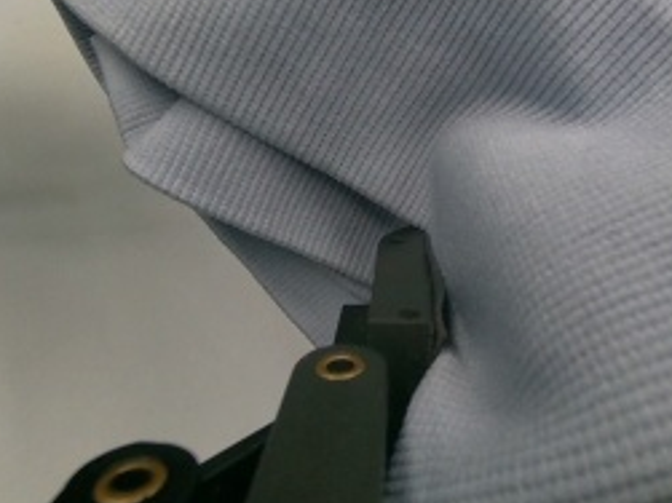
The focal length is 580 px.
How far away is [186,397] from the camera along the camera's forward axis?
0.217 metres

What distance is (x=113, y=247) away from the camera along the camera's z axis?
0.262 meters

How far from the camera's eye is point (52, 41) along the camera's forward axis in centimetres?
36.1

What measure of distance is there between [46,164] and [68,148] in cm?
1.3

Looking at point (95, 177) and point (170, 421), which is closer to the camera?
point (170, 421)

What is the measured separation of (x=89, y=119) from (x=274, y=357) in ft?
0.572

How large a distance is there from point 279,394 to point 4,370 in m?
0.099

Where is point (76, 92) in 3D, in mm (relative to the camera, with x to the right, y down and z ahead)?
(-136, -85, 330)

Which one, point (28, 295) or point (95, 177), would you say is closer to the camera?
point (28, 295)

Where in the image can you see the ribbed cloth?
(603, 207)

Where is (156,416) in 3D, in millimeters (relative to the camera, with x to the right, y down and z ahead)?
(-61, 57, 213)

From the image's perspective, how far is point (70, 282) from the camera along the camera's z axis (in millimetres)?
251

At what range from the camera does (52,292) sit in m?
0.249

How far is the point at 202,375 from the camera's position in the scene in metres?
0.222

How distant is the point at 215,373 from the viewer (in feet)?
0.728

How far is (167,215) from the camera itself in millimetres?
272

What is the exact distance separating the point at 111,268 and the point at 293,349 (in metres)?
0.086

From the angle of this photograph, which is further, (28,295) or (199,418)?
(28,295)
